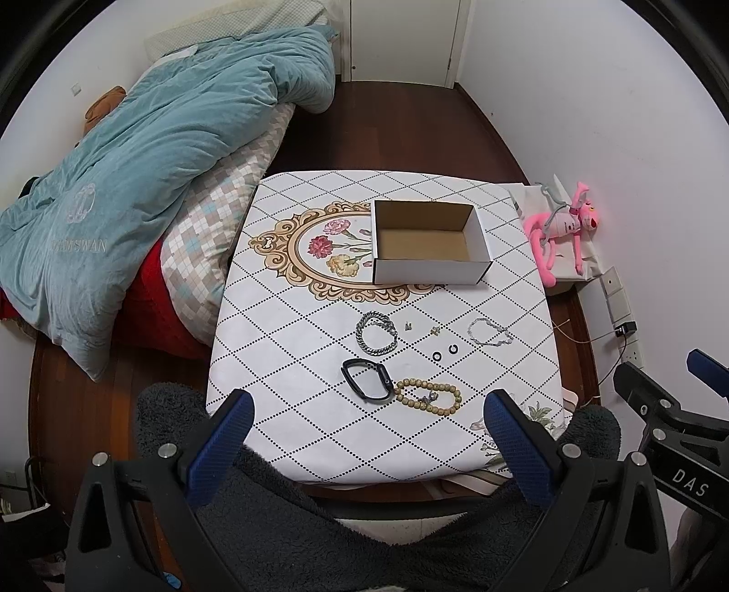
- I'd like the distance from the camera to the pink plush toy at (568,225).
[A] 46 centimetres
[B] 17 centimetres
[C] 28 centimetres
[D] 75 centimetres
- [D] 75 centimetres
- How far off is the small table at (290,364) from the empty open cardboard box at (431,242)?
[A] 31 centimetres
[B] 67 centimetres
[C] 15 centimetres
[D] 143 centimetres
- [A] 31 centimetres
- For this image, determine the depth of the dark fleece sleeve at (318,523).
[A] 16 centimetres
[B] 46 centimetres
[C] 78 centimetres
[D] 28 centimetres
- [D] 28 centimetres
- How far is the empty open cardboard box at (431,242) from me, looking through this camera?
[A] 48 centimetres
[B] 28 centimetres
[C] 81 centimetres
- [A] 48 centimetres
